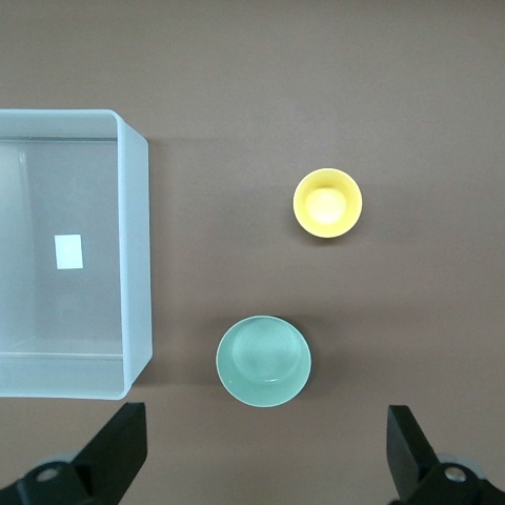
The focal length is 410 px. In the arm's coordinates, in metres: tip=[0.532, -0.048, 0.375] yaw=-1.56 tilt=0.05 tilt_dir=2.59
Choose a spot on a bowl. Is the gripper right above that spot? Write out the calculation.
Bowl: pixel (263, 360)
Where the gripper would land: (294, 267)
Offset right in the image ≈ -0.044 m
Offset up in the image ≈ -0.128 m
Image right, in the arm's axes = (cos(yaw), sin(yaw)) = (cos(-1.56), sin(-1.56)) = (0.011, -1.000)
Image up, in the arm's axes = (-sin(yaw), cos(yaw)) = (1.000, 0.011)
Move = offset right × image right + offset up × image up = -0.044 × (0.011, -1.000) + (-0.128) × (1.000, 0.011) = (-0.128, 0.043) m
New position = tip + move = (0.532, -0.048) + (-0.128, 0.043) = (0.404, -0.005) m
Length of the move = √((-0.128)² + 0.043²) = 0.135 m
Lined up (within 0.02 m)? 0.135 ≥ 0.02, so no
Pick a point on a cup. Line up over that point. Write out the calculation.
Cup: pixel (328, 203)
Where the gripper would land: (294, 267)
Offset right in the image ≈ 0.046 m
Offset up in the image ≈ 0.084 m
Image right, in the arm's axes = (cos(yaw), sin(yaw)) = (cos(-1.56), sin(-1.56)) = (0.011, -1.000)
Image up, in the arm's axes = (-sin(yaw), cos(yaw)) = (1.000, 0.011)
Move = offset right × image right + offset up × image up = 0.046 × (0.011, -1.000) + 0.084 × (1.000, 0.011) = (0.085, -0.045) m
New position = tip + move = (0.532, -0.048) + (0.085, -0.045) = (0.617, -0.093) m
Length of the move = √(0.085² + (-0.045)²) = 0.096 m
Lined up before moving (within 0.02 m)? 0.096 ≥ 0.02, so no
